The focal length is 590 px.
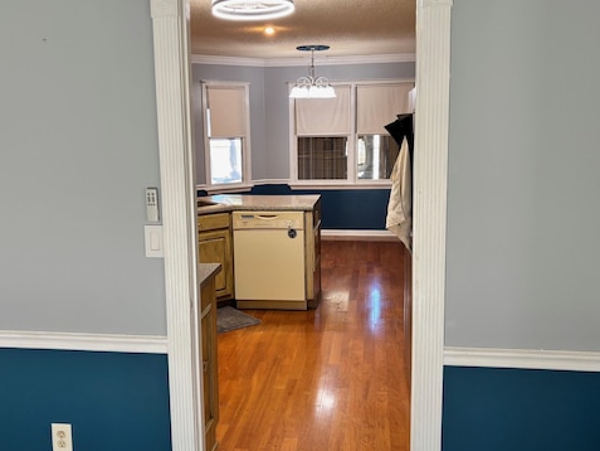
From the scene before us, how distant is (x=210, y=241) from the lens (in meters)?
4.78

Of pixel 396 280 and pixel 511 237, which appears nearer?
pixel 511 237

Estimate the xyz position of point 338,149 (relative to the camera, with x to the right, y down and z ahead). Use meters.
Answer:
(0.55, -1.07, 8.21)

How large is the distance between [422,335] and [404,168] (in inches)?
49.5

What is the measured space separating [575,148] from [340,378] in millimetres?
2266

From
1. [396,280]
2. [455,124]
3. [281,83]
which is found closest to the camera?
[455,124]

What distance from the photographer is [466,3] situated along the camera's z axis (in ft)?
5.96

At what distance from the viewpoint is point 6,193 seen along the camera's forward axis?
213cm

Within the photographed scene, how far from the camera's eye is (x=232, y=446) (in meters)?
2.90

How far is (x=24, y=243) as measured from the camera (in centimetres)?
215

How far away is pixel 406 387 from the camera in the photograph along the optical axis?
11.6ft

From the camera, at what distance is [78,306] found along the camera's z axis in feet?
7.10

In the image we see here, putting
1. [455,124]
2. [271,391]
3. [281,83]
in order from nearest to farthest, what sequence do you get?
[455,124], [271,391], [281,83]

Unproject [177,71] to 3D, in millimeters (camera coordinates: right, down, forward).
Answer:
(-408, -515, 1950)

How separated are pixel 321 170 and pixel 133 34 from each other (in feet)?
21.0

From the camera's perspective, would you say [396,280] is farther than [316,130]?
No

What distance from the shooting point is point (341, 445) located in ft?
9.54

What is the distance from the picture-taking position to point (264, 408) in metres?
3.28

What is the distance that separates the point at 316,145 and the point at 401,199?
17.6 ft

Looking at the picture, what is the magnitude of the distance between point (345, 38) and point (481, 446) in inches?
204

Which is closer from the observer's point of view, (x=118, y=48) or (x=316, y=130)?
(x=118, y=48)

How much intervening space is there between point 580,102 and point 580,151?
0.15m

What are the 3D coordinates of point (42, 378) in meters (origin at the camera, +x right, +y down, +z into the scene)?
(-0.98, 0.58, 2.22)
